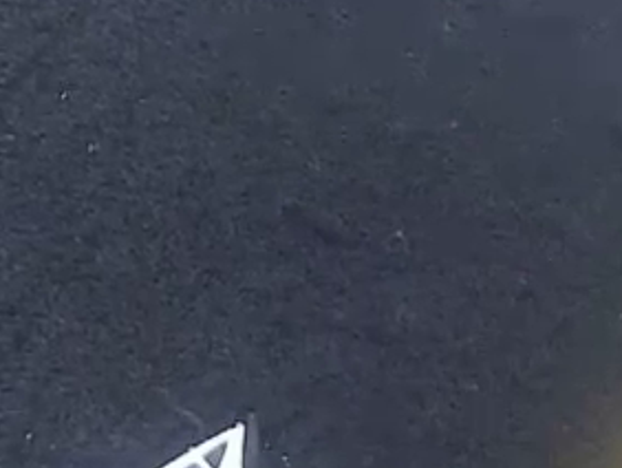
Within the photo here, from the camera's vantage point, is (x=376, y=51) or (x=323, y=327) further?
(x=376, y=51)

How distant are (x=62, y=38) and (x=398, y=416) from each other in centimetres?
12.0

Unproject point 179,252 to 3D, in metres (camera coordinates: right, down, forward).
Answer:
(-0.028, 0.004, 0.218)

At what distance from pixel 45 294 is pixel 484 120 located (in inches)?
5.26

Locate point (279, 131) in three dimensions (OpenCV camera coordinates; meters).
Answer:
(-0.008, -0.025, 0.250)

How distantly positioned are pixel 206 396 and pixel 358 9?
0.137 meters

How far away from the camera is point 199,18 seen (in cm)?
26.7

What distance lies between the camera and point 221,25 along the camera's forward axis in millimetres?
268

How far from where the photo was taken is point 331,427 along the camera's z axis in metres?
0.203

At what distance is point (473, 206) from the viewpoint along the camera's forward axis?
0.256 meters

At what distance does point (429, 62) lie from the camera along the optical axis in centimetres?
28.6

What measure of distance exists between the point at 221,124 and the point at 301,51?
0.039 m

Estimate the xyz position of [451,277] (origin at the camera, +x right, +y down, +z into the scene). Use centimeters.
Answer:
(3.4, 1.0, 23.9)

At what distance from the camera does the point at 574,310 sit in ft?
0.802

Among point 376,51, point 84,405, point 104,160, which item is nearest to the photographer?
point 84,405

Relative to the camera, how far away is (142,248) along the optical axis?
8.51 inches

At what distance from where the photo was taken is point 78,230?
21.4cm

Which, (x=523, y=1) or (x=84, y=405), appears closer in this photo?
(x=84, y=405)

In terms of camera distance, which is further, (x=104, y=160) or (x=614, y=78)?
(x=614, y=78)

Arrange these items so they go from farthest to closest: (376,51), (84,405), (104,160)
1. (376,51)
2. (104,160)
3. (84,405)

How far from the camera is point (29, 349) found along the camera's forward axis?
19.3 cm

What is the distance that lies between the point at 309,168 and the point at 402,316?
45 millimetres
